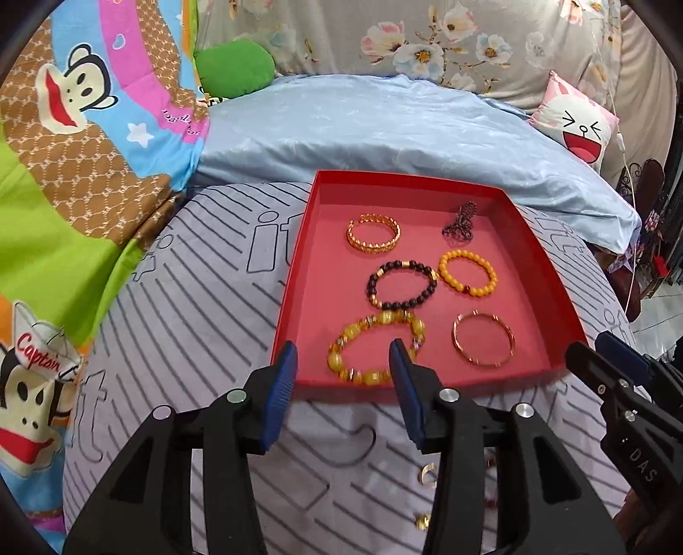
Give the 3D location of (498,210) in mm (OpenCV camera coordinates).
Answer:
(206, -88, 294)

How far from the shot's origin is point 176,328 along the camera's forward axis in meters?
0.206

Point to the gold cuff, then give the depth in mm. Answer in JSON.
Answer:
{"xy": [374, 235], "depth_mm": 285}

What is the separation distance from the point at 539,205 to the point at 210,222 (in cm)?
59.3

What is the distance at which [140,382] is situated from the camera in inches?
6.56

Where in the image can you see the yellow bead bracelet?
(468, 273)

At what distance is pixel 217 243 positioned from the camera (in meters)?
0.282

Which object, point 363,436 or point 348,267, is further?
point 348,267

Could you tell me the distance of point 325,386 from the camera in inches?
5.39

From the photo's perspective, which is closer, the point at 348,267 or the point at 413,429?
the point at 413,429

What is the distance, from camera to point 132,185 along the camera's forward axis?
30.4cm

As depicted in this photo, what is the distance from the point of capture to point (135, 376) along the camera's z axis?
16.9cm

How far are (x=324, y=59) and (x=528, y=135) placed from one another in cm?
84.9

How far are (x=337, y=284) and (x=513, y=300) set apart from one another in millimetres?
182

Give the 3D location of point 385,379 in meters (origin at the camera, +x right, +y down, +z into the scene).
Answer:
(0.031, 0.073, 0.177)

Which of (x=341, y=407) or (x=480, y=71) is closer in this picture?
(x=341, y=407)

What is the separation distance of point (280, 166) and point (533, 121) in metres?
1.072

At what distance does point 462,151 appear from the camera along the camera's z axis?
1.312 feet

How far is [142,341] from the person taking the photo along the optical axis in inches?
7.59
